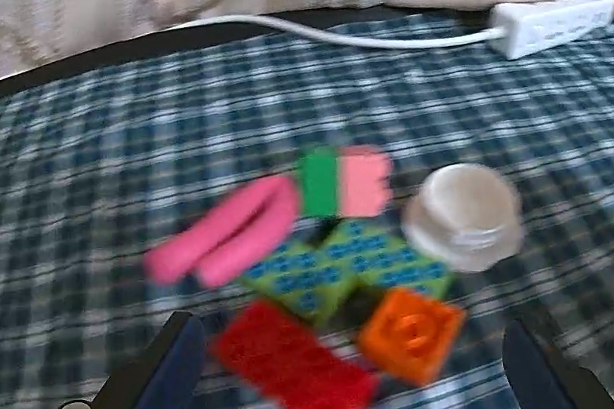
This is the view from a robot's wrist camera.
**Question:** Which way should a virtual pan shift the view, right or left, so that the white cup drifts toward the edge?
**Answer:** Left

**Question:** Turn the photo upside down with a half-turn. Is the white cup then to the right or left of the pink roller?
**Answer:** Left

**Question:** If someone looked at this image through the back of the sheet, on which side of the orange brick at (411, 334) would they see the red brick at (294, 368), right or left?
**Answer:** Right

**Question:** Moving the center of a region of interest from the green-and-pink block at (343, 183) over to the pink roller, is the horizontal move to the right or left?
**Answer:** Left

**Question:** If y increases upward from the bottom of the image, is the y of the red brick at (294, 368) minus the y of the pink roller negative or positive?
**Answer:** Negative

